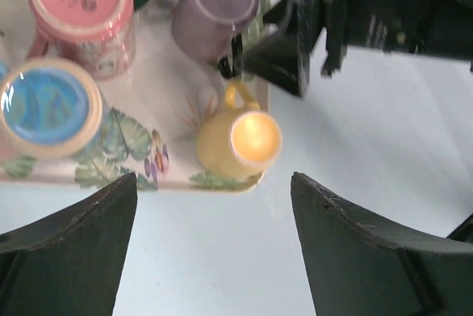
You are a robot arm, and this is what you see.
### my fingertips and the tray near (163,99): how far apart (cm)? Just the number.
26.0

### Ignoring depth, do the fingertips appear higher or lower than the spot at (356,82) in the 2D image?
lower

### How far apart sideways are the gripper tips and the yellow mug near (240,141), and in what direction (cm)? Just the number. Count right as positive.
+2.5

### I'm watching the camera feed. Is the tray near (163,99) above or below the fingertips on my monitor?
above

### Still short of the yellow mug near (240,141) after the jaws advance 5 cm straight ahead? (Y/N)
Y

